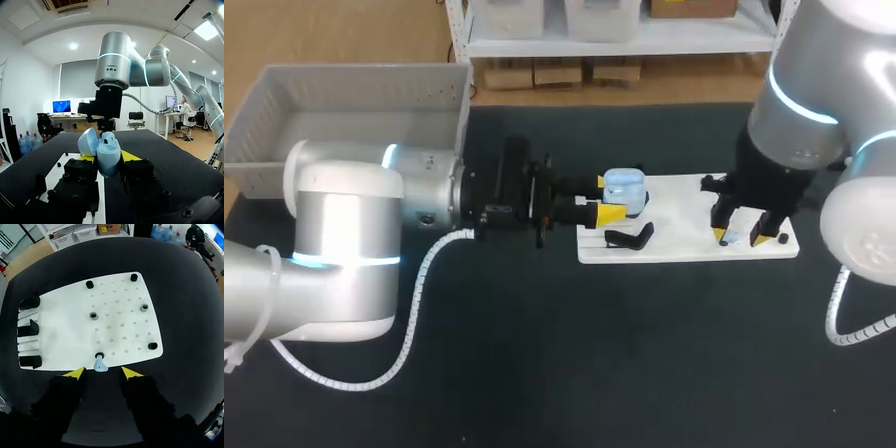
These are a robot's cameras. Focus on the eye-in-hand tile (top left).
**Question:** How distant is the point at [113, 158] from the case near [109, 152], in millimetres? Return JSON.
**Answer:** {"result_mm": 8}

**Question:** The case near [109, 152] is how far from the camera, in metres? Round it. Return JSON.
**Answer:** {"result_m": 0.09}

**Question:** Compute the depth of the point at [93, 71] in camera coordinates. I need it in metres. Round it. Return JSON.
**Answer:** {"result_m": 2.71}

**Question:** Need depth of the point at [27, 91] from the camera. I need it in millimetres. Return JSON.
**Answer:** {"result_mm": 1662}

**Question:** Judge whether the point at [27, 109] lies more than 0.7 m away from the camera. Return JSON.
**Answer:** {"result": true}

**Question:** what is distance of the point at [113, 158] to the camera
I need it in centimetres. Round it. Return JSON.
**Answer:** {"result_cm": 9}

